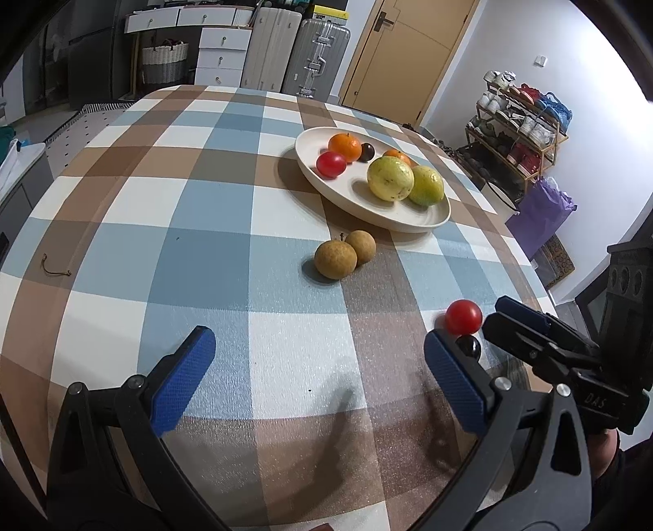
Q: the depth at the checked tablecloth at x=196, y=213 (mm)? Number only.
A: 230
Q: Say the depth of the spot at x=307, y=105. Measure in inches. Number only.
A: 22.0
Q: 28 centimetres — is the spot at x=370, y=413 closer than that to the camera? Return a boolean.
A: True
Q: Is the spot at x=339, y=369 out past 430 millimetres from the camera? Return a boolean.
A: False
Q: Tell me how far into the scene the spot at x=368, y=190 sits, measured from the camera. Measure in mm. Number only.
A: 345
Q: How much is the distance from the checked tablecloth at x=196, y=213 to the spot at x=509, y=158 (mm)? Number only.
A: 2100
